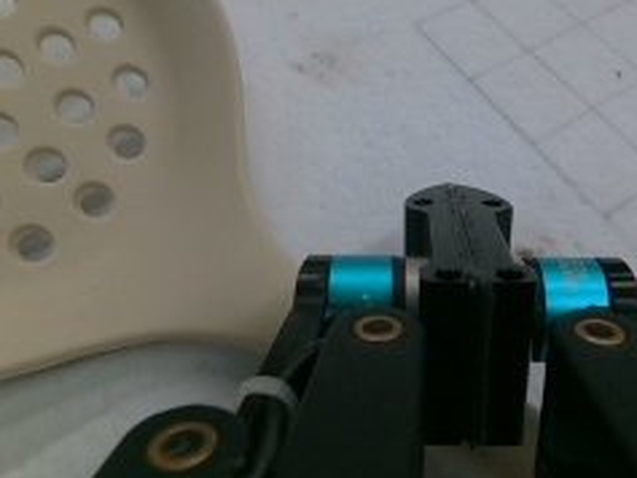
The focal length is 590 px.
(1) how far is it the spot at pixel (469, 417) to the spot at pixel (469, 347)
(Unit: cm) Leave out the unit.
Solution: 1.0
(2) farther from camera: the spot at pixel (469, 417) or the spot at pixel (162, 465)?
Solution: spot at pixel (469, 417)
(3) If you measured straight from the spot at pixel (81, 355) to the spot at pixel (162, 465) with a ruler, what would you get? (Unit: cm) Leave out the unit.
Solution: 4.9
